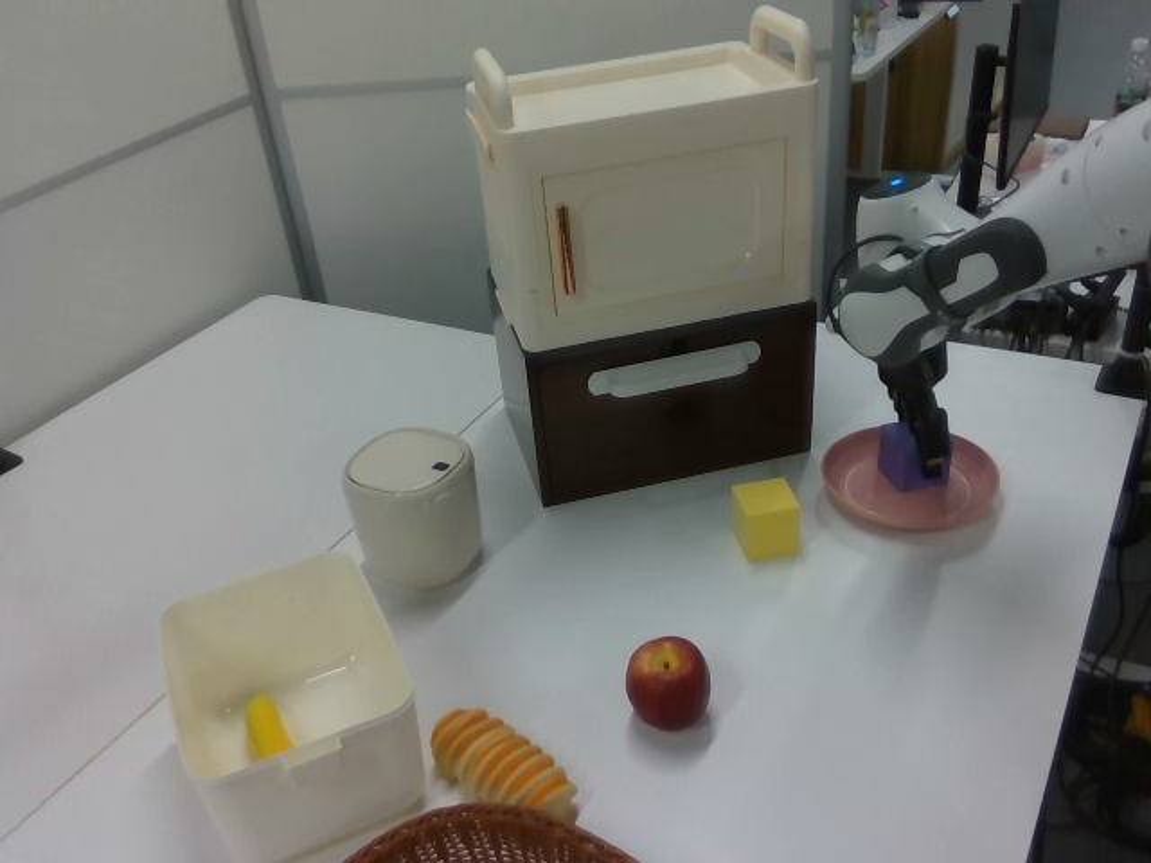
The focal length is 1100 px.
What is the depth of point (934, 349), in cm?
118.3
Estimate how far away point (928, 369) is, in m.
1.188
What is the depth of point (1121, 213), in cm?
79.0
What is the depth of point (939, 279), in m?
0.935
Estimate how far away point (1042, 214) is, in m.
0.847
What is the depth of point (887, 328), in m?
1.011
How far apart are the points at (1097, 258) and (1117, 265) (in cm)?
1.8
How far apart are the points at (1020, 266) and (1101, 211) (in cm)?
7.7
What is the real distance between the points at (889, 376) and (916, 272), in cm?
26.8
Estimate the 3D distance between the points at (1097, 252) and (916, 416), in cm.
41.2
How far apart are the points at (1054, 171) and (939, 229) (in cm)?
21.3
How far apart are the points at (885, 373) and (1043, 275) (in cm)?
35.3
